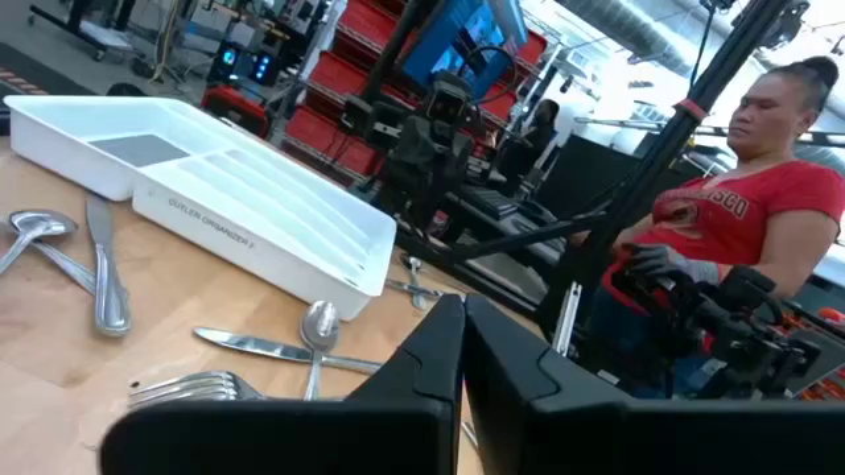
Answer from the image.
the spoon seen at x=36, y=223 approach depth from the jaw tips	0.207 metres
side shift to align with the plain handle seen at x=338, y=362	0.089 metres to the left
side offset from the gripper to the spoon seen at x=36, y=223	0.305 metres to the left
approach-axis distance from fingertips to the table knife seen at x=247, y=343	0.197 metres
end effector to the plain handle seen at x=338, y=362 axial	0.227 metres
